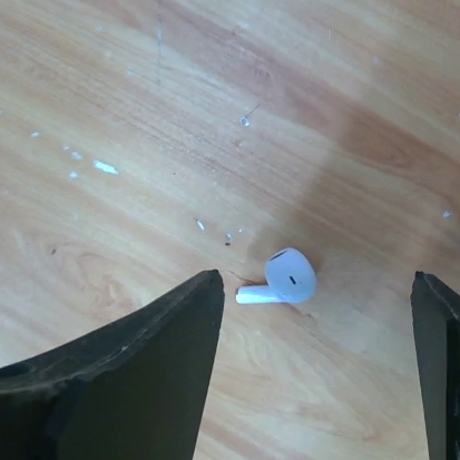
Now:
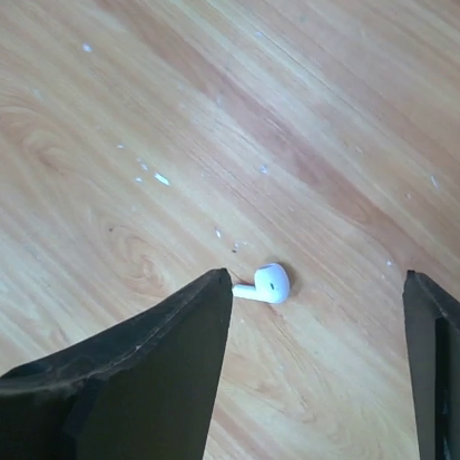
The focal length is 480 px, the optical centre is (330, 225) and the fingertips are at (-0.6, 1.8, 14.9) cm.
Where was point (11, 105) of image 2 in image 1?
out of view
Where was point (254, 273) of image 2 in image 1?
[263, 267]
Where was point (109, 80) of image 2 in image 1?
out of view
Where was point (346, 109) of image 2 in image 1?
[351, 4]
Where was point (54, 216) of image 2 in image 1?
out of view
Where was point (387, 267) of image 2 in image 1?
[444, 220]
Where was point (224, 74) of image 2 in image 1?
out of view
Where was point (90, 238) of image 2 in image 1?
[29, 269]
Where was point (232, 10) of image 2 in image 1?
out of view
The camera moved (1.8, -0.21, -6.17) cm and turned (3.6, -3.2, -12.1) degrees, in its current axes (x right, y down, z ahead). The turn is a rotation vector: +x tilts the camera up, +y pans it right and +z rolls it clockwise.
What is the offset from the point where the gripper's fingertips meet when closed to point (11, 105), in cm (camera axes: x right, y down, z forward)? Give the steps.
Match in image 1: out of view, so can't triangulate
Depth by eye: about 24.7 cm
Right of the camera: about -16.6 cm
Down from the camera: about -6.3 cm
Offset = (right, down, depth) - fingertips = (-16.6, -6.3, 24.7) - (-0.6, 1.8, 14.9) = (-16.0, -8.1, 9.8) cm
Would closing now pinch that exact spot? no
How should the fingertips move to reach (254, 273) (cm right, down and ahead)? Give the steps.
Match in image 1: (263, 267)
Lens distortion: small
With the camera's turn undone = (263, 267) rotated by (-3.6, 3.2, 12.1) degrees = (279, 285)
Parallax in x = 279 - 254 = 25 px
Pixels from centre = 279 - 330 = -51 px
Depth = (focal length * move right - pixels from centre * move ahead) / parallax = (480 * 1.8 - (-51) * (-6.17)) / 25 = (864 - 314.67) / 25 = 549.33 / 25 = 22.0 cm
Right of the camera = (x - centre x) * depth / focal length = (254 - 330) * 22.0 / 480 = -3.5 cm
Down from the camera = (y - centre y) * depth / focal length = (273 - 225) * 22.0 / 480 = 2.2 cm
Offset = (right, down, depth) - fingertips = (-3.5, 2.2, 22.0) - (-0.6, 1.8, 14.9) = (-2.9, 0.4, 7.1) cm
Would closing now pinch that exact spot? no
